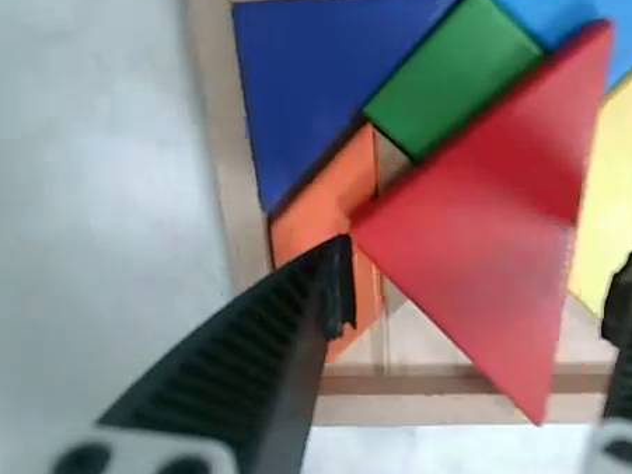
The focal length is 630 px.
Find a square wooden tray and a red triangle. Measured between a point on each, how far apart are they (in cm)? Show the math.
Square wooden tray: pixel (409, 379), depth: about 17.0 cm
Red triangle: pixel (471, 234), depth: about 14.1 cm
Gap across the image: about 4.4 cm
Depth gap = 17.0 - 14.1 = 2.9 cm
Straight-line distance = sqrt(gap across the image^2 + depth gap^2) = sqrt(4.4^2 + 2.9^2) = 5.3 cm
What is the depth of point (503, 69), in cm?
13.2
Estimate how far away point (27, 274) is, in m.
0.16
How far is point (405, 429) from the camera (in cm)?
18.0
